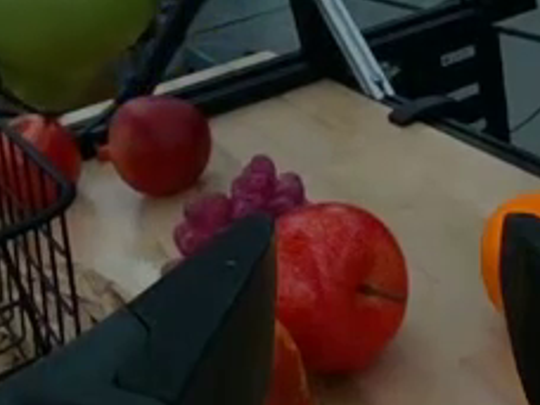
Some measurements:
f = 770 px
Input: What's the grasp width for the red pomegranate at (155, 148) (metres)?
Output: 0.083 m
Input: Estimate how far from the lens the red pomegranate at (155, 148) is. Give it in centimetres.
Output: 60.1 cm
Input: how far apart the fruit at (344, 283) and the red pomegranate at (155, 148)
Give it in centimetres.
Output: 28.8 cm
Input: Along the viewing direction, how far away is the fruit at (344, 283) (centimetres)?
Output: 35.7 cm
